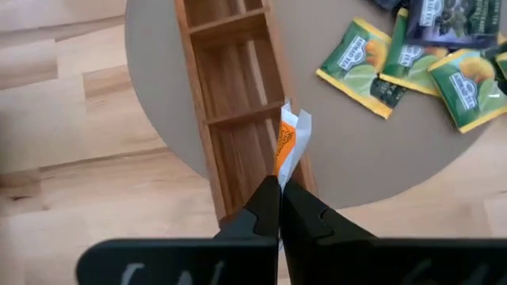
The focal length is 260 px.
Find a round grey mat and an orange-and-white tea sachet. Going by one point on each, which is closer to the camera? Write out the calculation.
Round grey mat: at (372, 158), depth ≈ 23.0 cm
Orange-and-white tea sachet: at (288, 144), depth ≈ 10.4 cm
Comparison: 10.4 < 23.0
Closer: orange-and-white tea sachet
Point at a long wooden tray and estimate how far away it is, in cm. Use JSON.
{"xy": [230, 94], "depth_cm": 24.1}
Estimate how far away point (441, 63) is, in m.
0.218
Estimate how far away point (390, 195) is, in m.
0.226
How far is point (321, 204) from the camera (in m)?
0.077
